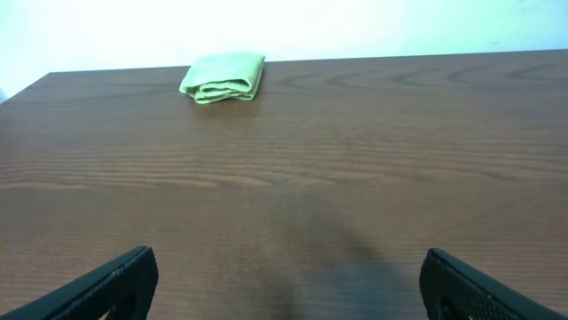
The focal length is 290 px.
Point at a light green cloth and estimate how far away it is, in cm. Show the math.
Position in the image: (222, 78)
Edges: (182, 81), (260, 74)
Apparent size = sqrt((260 - 182)^2 + (81 - 74)^2) = 78 px
Physical size ≈ 12.9 cm
Depth = focal length * physical size / apparent size = 290 * 12.9 / 78 = 48.0 cm
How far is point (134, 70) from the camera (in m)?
0.61
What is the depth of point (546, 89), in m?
0.45
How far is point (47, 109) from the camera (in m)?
0.51
